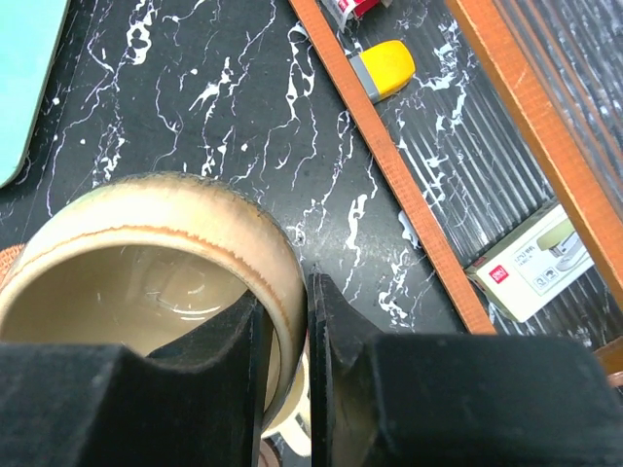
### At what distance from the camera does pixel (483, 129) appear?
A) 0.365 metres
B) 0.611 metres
A)

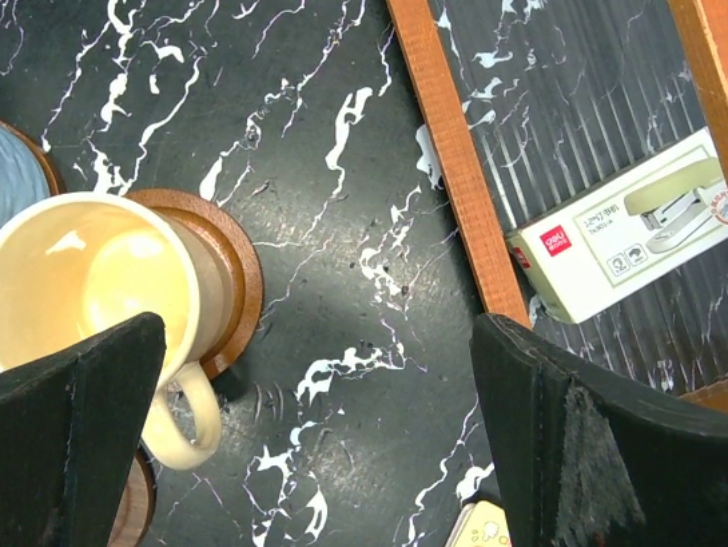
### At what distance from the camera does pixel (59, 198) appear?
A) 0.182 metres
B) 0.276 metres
A)

